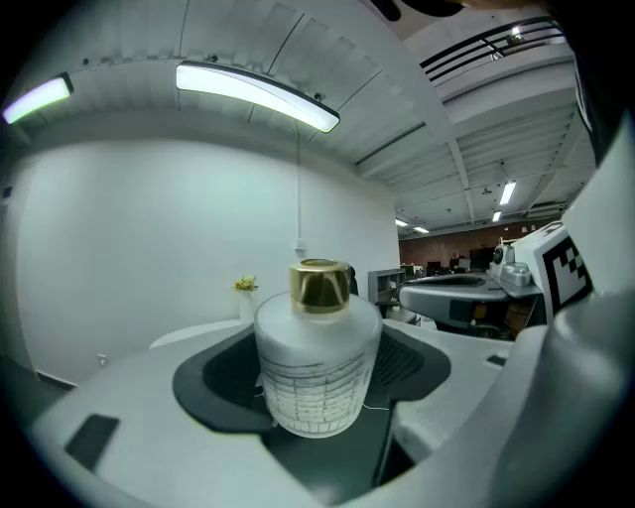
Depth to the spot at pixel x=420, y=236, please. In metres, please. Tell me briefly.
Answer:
The camera is 5.51 m from the spot at pixel x=420, y=236.
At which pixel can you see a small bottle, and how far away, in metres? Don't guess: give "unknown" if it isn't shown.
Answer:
x=317, y=373, 0.05 m
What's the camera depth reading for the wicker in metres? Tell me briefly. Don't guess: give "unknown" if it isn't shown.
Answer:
unknown
